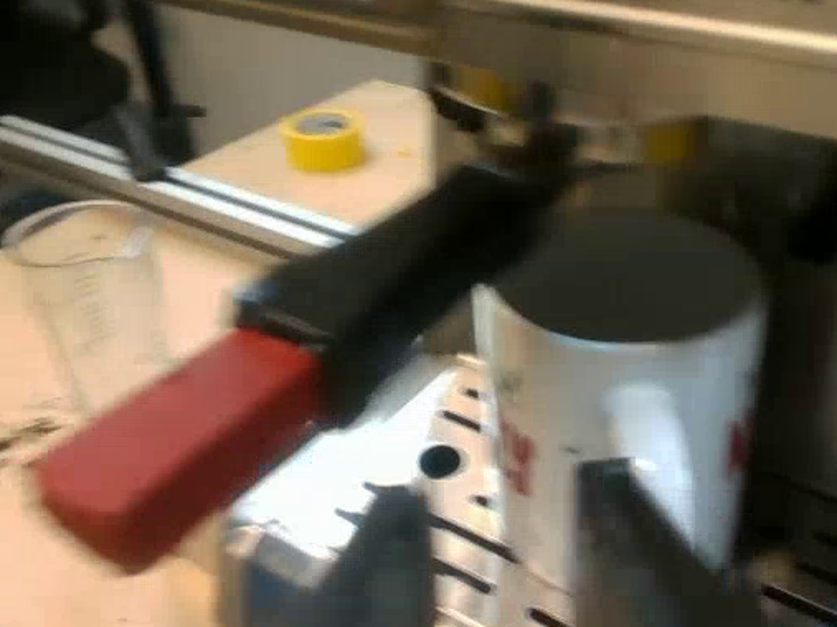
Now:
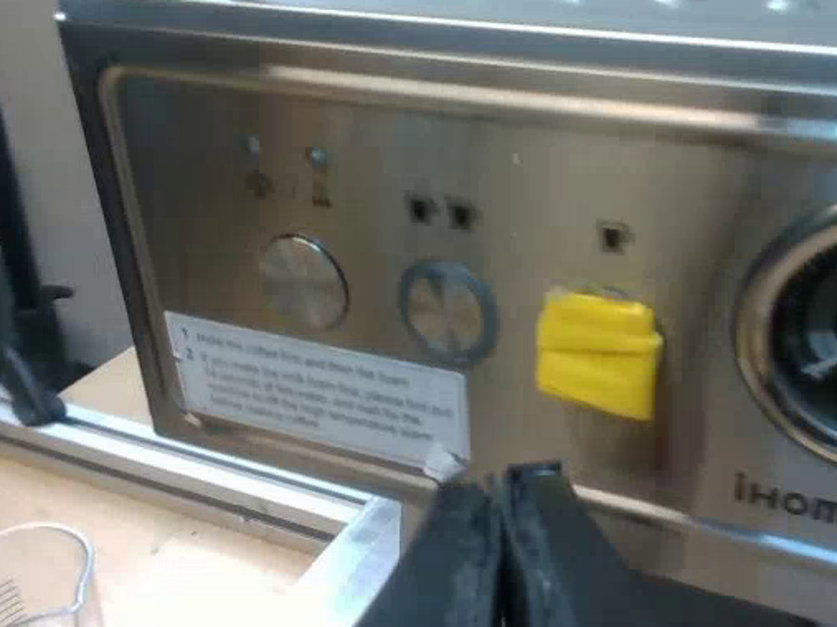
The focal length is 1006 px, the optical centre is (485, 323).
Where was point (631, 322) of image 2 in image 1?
out of view
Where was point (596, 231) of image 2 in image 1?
out of view
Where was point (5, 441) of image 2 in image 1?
[117, 197]
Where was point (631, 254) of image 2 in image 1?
out of view
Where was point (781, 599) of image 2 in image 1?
[641, 83]
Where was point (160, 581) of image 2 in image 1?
hidden
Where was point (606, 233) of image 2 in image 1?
out of view
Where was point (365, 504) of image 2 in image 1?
hidden
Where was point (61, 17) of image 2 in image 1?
out of view
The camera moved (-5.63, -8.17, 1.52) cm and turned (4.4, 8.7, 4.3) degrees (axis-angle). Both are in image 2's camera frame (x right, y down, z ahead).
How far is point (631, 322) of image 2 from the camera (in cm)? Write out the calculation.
Same point in image 1: out of view, so can't triangulate
Depth by eye ≈ 16.6 cm
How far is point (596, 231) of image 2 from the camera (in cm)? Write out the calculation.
Same point in image 1: out of view, so can't triangulate
Depth by eye ≈ 16.4 cm
